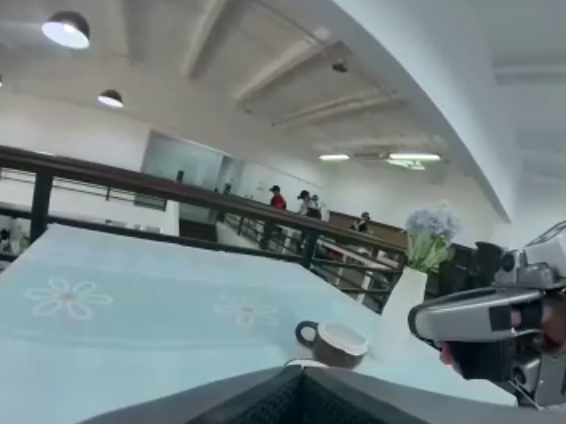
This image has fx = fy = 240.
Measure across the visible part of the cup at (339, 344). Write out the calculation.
True size ≈ 12.9 cm
Opposite edges: (298, 338), (366, 349)
Apparent size = √((366 − 298)² + (349 − 338)²) = 69 px
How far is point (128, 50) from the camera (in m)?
3.514
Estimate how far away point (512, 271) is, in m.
0.207
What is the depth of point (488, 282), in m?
1.116
